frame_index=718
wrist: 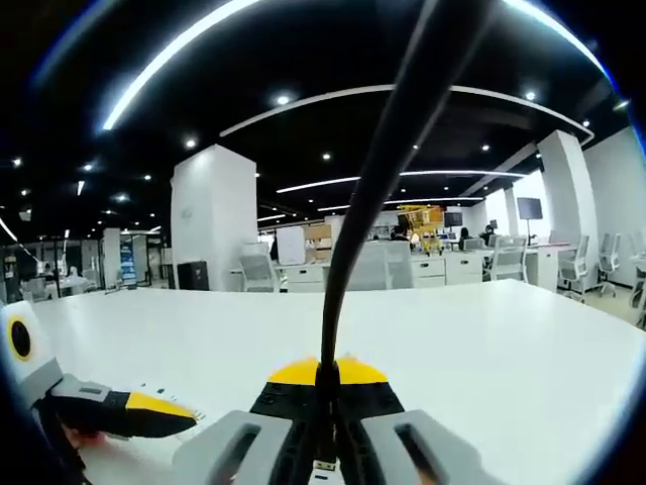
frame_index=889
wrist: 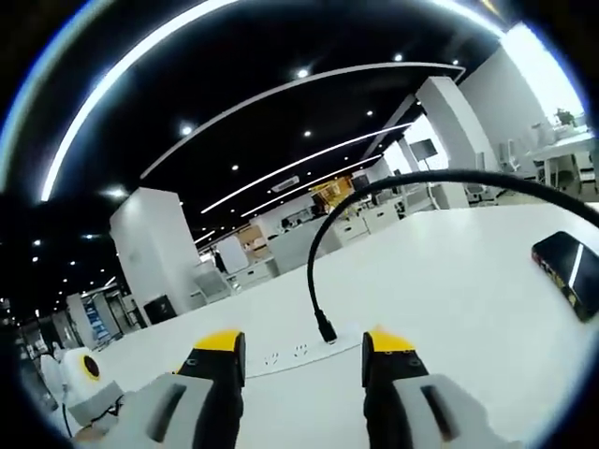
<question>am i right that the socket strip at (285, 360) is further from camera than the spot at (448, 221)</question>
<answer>no</answer>
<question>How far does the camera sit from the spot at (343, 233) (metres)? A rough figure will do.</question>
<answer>2.1 m</answer>
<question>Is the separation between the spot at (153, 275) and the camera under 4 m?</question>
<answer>yes</answer>
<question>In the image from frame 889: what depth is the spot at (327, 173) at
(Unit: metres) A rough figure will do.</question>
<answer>5.1 m</answer>
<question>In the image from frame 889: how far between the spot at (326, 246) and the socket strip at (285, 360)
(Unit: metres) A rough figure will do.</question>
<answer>1.1 m</answer>
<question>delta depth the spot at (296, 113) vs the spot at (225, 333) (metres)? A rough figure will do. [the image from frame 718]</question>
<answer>2.3 m</answer>
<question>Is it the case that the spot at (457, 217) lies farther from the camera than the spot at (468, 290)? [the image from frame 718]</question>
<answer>yes</answer>
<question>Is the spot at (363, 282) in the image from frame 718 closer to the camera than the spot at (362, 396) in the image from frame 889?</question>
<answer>no</answer>
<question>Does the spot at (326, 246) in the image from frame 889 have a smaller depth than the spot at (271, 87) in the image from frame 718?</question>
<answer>yes</answer>
